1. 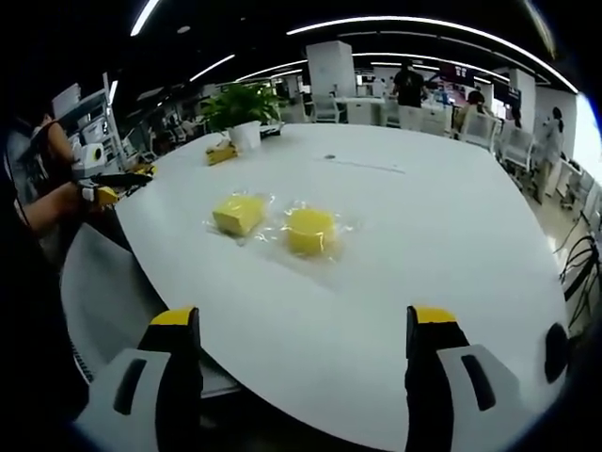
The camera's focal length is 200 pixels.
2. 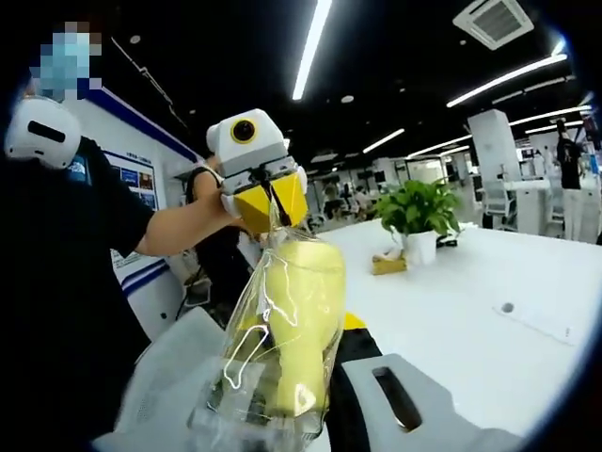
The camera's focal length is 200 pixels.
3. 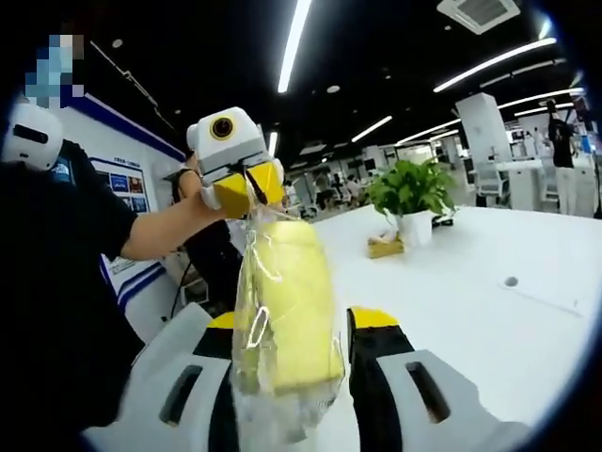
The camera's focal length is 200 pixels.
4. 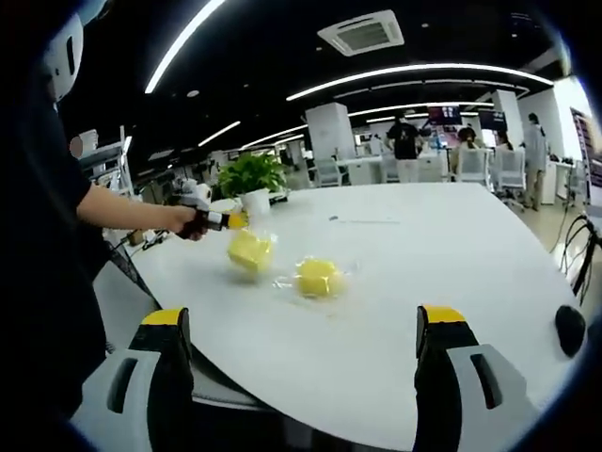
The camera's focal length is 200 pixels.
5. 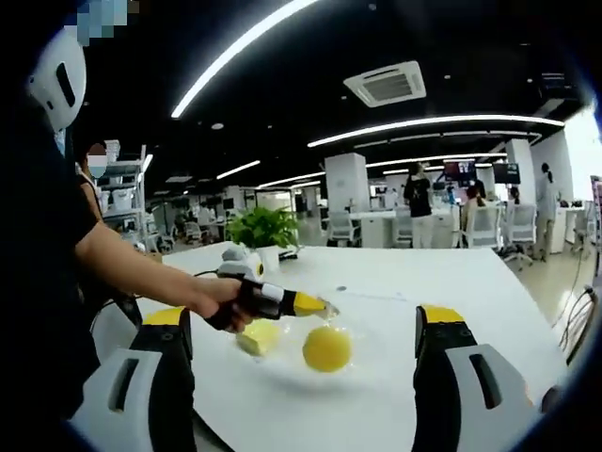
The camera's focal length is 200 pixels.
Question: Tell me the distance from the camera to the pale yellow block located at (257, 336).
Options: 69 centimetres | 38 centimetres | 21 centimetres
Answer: 38 centimetres

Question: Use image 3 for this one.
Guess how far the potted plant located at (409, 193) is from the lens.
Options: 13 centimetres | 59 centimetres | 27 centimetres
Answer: 59 centimetres

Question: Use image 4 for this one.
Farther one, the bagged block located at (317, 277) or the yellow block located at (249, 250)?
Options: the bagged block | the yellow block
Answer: the yellow block

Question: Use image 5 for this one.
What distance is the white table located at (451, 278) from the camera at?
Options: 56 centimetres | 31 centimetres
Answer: 56 centimetres

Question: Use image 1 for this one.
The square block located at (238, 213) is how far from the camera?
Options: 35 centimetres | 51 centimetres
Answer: 35 centimetres

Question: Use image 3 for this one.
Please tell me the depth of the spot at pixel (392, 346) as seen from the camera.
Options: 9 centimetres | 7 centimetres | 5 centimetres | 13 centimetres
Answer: 7 centimetres

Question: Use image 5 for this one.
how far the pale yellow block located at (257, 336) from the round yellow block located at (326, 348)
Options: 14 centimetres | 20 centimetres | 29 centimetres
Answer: 20 centimetres

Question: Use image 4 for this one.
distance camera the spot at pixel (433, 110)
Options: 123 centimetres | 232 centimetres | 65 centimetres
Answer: 232 centimetres

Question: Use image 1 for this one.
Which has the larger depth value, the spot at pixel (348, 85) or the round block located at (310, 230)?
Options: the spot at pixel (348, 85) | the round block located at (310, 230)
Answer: the spot at pixel (348, 85)

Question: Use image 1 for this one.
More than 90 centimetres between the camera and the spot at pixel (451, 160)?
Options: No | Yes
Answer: No

